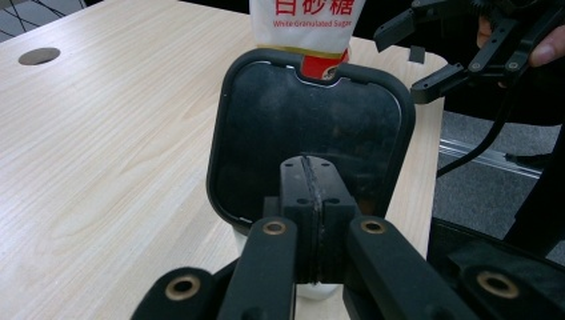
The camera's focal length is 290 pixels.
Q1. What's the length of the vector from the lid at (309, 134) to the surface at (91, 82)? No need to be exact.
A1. The distance is about 34 cm.

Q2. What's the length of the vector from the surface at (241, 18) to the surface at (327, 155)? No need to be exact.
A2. The distance is about 43 cm.

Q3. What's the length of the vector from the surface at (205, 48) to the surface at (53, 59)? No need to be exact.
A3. The distance is about 20 cm.

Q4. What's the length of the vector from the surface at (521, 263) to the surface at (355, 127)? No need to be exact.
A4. The distance is about 32 cm.

